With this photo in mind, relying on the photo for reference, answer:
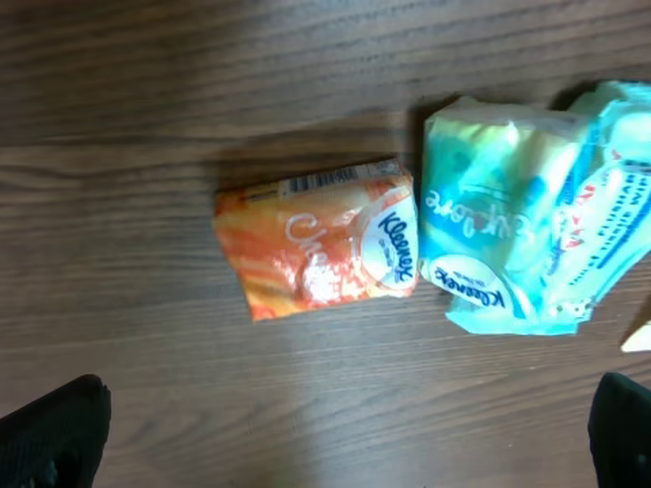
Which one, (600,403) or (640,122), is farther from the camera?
(640,122)

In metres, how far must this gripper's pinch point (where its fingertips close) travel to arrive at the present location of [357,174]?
0.093

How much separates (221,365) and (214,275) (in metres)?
0.059

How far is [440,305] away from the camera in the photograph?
0.737ft

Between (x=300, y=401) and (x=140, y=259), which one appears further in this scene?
(x=300, y=401)

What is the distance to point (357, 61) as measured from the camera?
155mm

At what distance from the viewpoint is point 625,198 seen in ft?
0.534

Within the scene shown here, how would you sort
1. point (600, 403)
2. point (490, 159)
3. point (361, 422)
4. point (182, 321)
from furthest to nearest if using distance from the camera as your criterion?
point (361, 422)
point (182, 321)
point (490, 159)
point (600, 403)

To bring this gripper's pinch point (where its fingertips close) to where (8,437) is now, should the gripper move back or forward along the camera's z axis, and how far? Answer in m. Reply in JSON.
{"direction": "back", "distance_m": 0.028}

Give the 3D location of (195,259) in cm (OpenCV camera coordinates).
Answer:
(-5.7, 0.7, 19.5)

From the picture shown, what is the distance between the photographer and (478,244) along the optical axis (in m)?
0.160

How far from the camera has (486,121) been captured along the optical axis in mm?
144

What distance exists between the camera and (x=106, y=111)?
0.514 ft

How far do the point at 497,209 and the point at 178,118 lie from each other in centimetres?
11.7

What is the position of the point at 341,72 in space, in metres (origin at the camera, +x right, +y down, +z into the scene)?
(0.006, -0.061, 0.157)

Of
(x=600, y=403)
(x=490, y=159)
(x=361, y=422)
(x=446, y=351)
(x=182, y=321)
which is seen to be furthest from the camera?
(x=361, y=422)

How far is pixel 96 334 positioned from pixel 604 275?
235mm

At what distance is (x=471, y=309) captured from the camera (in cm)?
20.4

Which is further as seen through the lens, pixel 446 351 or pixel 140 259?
pixel 446 351

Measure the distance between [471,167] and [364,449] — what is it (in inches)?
8.56

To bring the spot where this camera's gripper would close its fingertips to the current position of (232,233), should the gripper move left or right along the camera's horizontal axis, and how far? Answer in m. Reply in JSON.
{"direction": "left", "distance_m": 0.035}

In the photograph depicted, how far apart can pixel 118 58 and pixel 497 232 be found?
0.141 meters

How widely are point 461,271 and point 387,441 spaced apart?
169mm

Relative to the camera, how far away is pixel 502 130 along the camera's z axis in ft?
0.460

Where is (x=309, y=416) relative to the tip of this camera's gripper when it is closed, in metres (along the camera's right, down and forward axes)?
(-0.011, 0.070, 0.170)

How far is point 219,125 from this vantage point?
0.535 ft

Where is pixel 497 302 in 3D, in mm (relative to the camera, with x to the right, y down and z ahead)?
(65, 22, 166)
